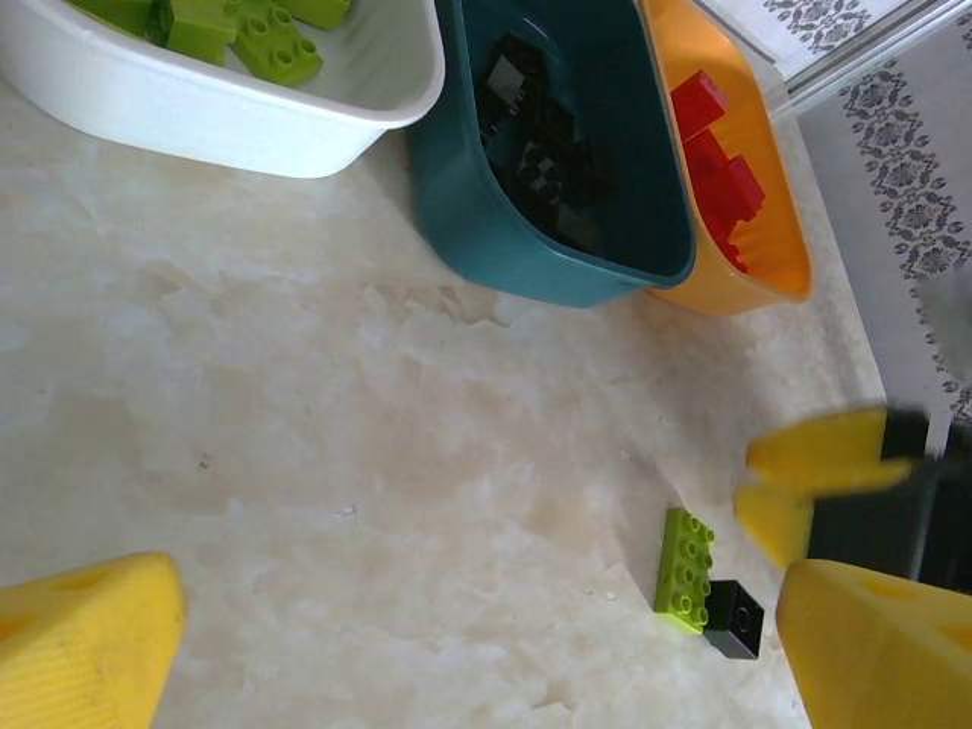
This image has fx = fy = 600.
If the white tub at (123,90) is the target, which direction of camera turn would correct the aim, right or left?
=> Left
Is the pixel column number of the lime green lego at (684,588) lower than that of the image's centre column?
=> No
